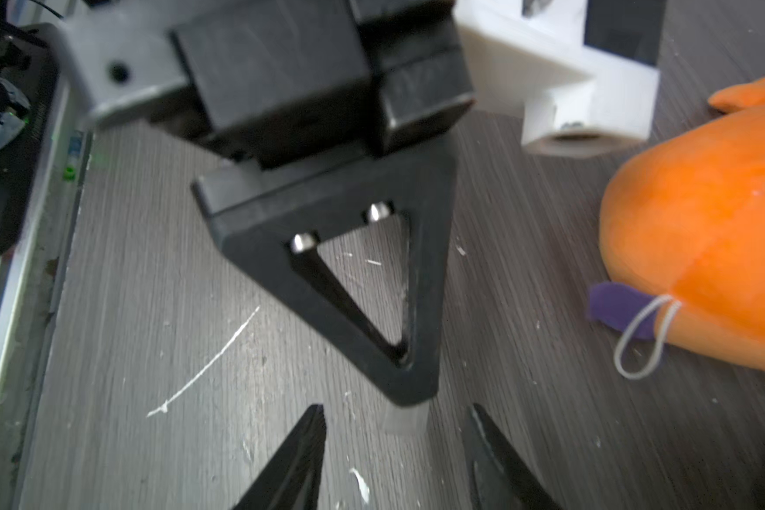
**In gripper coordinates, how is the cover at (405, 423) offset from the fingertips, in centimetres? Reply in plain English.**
In the end effector's own frame, reaching the cover at (405, 423) takes a move of 0.2 cm to the right, 6.1 cm down and 4.0 cm forward.

